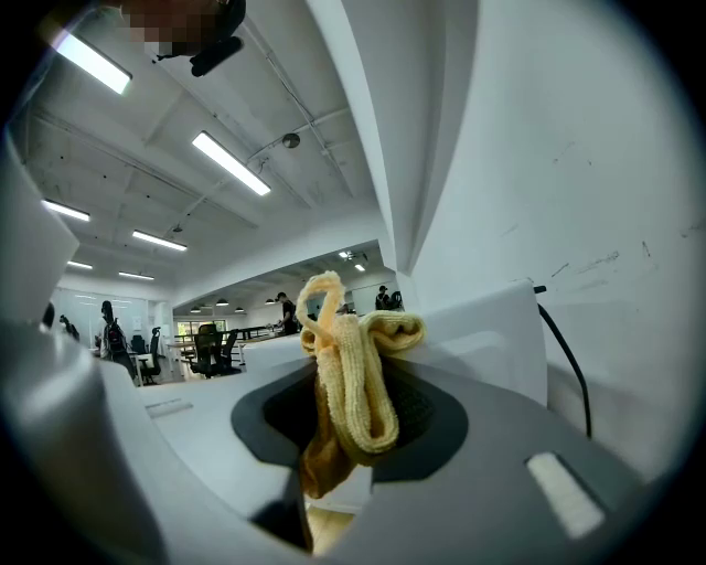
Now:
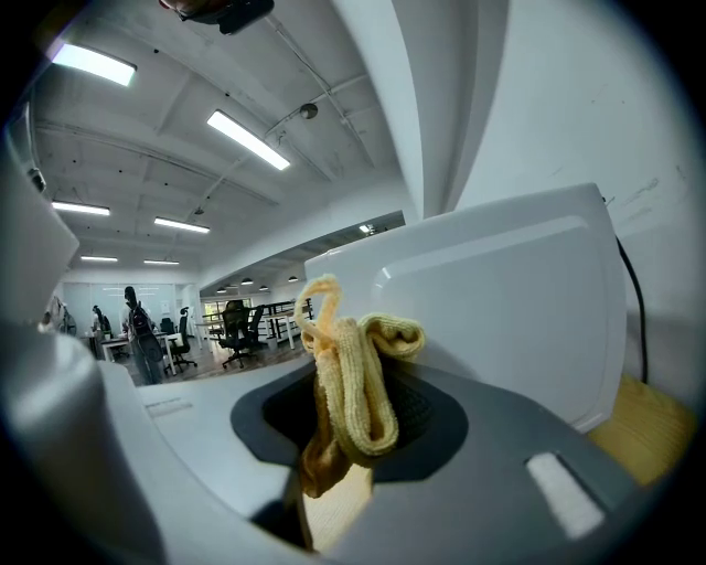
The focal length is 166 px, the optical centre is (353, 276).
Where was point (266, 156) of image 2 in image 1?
[247, 181]
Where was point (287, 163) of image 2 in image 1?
[268, 189]
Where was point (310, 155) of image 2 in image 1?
[291, 182]
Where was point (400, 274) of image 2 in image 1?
hidden
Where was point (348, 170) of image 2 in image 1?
[327, 198]
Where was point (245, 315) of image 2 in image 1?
[218, 338]
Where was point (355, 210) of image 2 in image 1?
[334, 237]
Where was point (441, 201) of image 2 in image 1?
[412, 235]
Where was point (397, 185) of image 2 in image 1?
[374, 216]
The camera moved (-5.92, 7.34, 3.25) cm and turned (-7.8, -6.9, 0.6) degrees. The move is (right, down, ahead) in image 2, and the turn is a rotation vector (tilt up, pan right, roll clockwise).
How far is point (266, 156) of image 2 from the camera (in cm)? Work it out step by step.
Match in image 1: (247, 181)
Lens distortion: too large to triangulate
Depth by eye ≈ 175.9 cm
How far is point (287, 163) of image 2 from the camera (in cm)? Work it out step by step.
Match in image 1: (268, 189)
Lens distortion: too large to triangulate
Depth by eye ≈ 200.6 cm
